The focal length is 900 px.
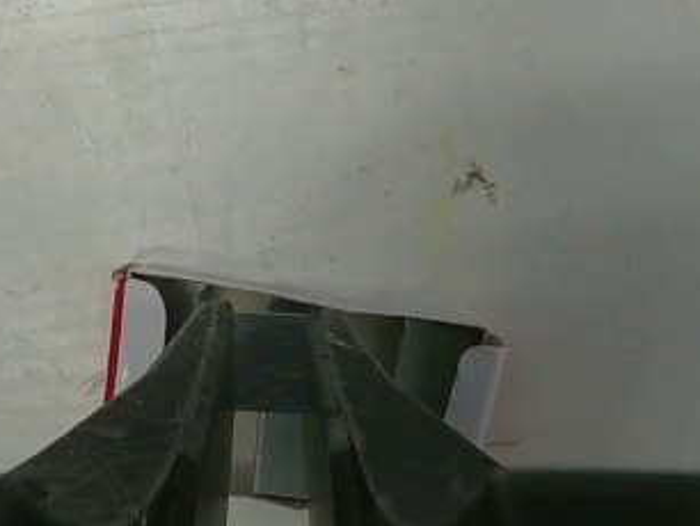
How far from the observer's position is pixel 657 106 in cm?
15.9

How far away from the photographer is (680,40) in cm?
15.6

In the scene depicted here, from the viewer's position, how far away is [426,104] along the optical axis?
16.1 centimetres

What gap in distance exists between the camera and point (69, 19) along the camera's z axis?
161 mm

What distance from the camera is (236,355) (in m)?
0.14

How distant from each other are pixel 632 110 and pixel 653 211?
0.02 meters

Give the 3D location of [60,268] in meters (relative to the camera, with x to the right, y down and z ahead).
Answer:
(-0.056, 0.001, 0.171)

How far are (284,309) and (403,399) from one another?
7.0 centimetres

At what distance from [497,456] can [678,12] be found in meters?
0.09

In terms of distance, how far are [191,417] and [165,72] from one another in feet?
0.28

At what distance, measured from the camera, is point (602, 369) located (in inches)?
6.67

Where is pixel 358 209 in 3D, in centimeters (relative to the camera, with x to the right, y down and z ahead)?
(0.1, -1.0, 16.6)

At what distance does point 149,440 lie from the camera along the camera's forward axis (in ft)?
0.29

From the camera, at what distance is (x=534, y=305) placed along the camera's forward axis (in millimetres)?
168

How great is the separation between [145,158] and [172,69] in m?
0.02

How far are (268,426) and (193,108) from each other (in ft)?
0.20

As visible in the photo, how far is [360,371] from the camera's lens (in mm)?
112

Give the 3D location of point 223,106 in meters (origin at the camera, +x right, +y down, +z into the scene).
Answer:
(-0.023, -0.029, 0.163)
